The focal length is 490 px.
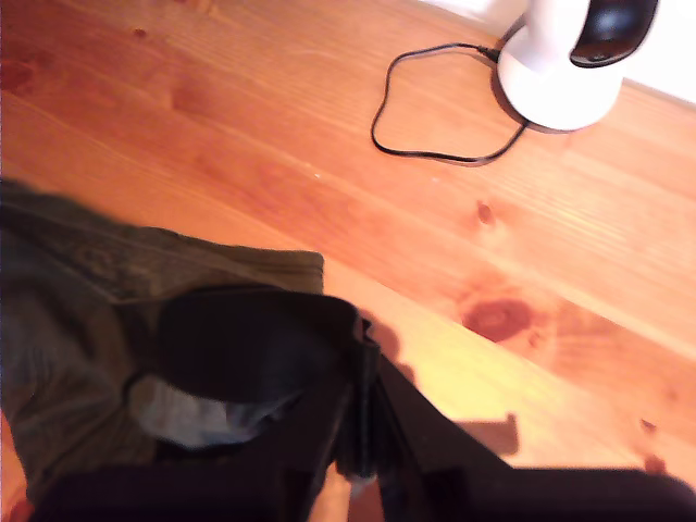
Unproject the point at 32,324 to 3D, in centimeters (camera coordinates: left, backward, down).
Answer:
(19.0, -29.4, 3.8)

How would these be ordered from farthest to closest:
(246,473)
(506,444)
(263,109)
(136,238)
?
(263,109) → (136,238) → (506,444) → (246,473)

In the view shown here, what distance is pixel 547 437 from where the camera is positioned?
0.273 metres

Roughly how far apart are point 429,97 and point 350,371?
300 millimetres

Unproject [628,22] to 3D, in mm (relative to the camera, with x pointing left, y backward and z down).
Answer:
(-151, -274, -132)

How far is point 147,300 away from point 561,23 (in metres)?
0.288

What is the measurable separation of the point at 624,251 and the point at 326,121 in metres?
0.220

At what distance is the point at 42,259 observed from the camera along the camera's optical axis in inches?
12.25

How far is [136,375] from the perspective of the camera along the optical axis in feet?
0.916

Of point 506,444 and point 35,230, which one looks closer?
point 506,444

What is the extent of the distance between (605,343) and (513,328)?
53mm

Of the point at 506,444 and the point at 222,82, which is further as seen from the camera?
the point at 222,82

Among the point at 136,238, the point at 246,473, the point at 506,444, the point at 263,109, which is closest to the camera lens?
the point at 246,473

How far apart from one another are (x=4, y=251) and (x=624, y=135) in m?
0.421

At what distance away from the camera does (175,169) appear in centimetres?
34.6

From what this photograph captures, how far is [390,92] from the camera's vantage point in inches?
14.64

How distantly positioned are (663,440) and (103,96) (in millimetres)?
433

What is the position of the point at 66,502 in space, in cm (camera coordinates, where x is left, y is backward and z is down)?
(3.1, -5.3, 2.6)

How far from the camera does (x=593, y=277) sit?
0.311 metres

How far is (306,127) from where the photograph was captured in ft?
1.181

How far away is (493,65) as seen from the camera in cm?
38.1

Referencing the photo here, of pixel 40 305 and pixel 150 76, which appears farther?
pixel 150 76

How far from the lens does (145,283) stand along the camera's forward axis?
0.988ft
